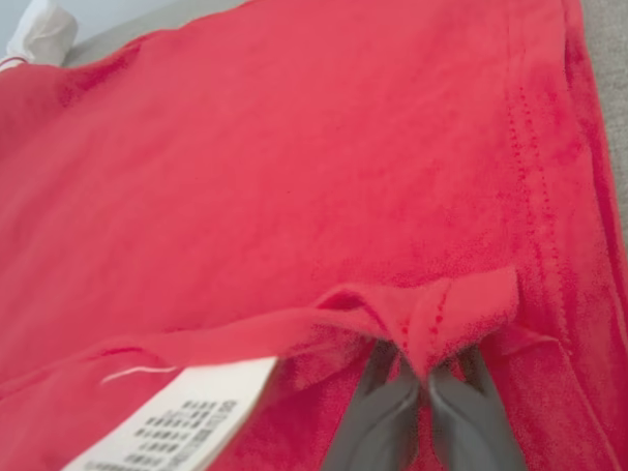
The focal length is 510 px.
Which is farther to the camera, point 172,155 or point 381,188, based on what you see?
point 172,155

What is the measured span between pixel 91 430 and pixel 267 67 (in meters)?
0.140

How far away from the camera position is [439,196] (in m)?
0.135

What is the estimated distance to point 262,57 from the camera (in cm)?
22.0

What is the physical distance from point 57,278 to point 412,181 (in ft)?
0.458

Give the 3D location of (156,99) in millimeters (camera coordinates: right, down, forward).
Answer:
(-65, -57, 250)

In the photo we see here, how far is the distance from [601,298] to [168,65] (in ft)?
0.737

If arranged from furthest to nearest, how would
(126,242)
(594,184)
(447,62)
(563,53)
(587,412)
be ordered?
1. (126,242)
2. (447,62)
3. (563,53)
4. (594,184)
5. (587,412)

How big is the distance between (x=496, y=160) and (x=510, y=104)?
1.9cm

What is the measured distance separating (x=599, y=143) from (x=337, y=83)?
97 millimetres

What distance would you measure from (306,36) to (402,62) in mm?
51

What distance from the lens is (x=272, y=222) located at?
0.169 m

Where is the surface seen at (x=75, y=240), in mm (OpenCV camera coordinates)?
(-87, 3, 219)

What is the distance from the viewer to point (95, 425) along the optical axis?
5.94 inches

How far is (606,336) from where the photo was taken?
9.6 centimetres

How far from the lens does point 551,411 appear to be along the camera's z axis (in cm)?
9.5

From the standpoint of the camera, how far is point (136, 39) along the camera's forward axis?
0.287 m

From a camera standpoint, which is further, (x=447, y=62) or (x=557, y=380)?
(x=447, y=62)

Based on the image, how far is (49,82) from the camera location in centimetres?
29.6

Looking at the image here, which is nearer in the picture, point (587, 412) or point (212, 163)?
point (587, 412)

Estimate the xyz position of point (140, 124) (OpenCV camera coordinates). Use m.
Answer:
(-0.070, -0.045, 0.245)

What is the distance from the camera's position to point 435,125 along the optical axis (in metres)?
0.151

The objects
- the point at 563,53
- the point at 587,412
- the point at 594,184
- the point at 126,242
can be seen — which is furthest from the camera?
the point at 126,242
